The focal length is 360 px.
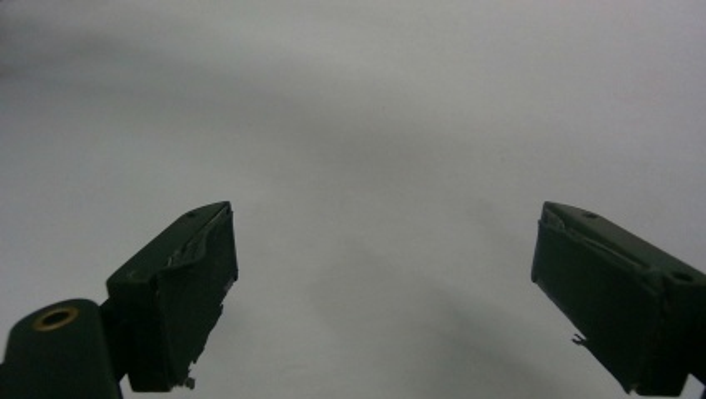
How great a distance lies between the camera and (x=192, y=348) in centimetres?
7.2

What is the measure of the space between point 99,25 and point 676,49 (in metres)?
0.33

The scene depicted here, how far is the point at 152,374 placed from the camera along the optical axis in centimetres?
6.7

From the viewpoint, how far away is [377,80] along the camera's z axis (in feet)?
0.61

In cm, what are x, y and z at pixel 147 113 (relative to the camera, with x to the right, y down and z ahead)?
(-9.7, -4.1, 17.0)

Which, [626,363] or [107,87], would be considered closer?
[626,363]

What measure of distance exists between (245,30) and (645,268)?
0.21 m

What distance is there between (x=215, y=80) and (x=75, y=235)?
95 mm

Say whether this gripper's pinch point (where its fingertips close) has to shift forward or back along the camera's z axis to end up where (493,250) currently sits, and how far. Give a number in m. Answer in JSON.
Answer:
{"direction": "forward", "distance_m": 0.025}

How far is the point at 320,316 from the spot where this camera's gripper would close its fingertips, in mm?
38

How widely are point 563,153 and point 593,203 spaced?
0.03m

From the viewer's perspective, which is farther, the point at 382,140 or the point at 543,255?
the point at 382,140

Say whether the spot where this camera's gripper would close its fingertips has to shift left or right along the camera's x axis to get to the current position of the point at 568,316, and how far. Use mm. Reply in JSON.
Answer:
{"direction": "right", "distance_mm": 41}

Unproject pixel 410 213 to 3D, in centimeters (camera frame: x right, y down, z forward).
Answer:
(2.4, 0.5, 14.5)

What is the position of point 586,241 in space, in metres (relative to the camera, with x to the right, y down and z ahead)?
(0.050, 0.009, 0.076)

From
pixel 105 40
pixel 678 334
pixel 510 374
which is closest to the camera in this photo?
pixel 678 334

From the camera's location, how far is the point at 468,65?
0.19 m

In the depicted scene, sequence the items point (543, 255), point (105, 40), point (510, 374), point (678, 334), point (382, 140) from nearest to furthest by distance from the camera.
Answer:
1. point (678, 334)
2. point (543, 255)
3. point (510, 374)
4. point (382, 140)
5. point (105, 40)

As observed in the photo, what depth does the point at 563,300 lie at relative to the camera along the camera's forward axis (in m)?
0.08

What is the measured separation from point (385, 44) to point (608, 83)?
119 millimetres

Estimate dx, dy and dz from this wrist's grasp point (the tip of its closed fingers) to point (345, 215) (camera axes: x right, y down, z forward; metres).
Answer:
(-0.011, -0.002, 0.031)

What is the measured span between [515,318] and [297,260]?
0.08 m

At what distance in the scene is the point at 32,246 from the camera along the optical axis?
0.14 m

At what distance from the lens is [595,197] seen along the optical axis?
5.92 inches

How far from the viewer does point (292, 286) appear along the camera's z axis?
5.04 inches

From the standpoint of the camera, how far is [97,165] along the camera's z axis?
154 millimetres
